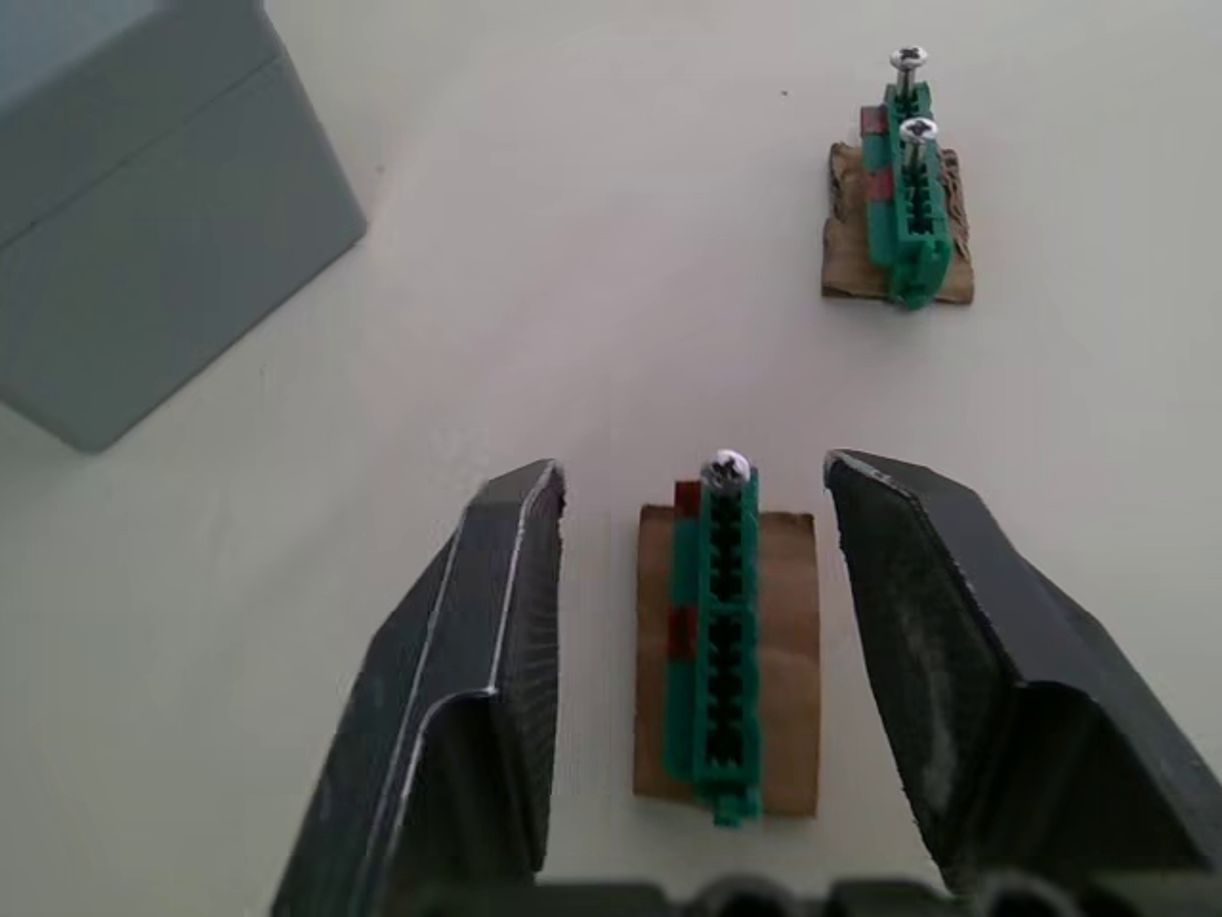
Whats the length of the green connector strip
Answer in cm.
4.8cm
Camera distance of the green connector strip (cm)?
10.5cm
